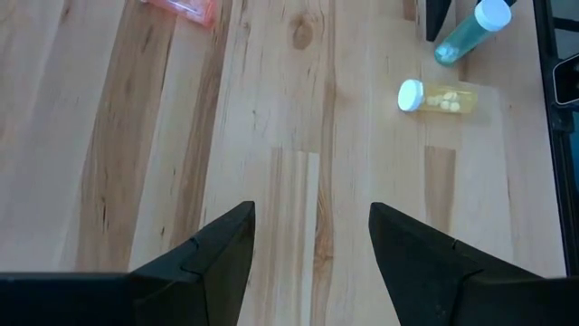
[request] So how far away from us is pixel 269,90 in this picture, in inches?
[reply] 9.6 in
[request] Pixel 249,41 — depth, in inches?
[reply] 9.9 in
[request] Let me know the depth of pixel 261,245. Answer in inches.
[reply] 8.4 in
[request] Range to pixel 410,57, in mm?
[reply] 273 mm
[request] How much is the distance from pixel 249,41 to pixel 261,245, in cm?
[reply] 16.9 cm
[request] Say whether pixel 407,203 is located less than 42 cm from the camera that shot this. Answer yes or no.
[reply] Yes
